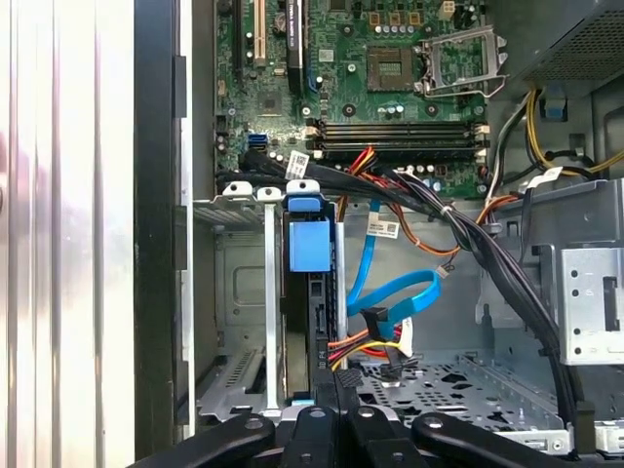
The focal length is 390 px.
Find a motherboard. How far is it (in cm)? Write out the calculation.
Position in the image: (328, 80)
Edges: (216, 98), (486, 98)
Apparent size = 486 - 216 = 270 px
True size ~ 24.4 cm
Distance from the camera = focal length * true size / apparent size = 390 * 24.4 / 270 = 35.2 cm
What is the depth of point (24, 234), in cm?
36.0
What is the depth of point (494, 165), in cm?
34.6
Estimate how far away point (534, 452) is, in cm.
9.3
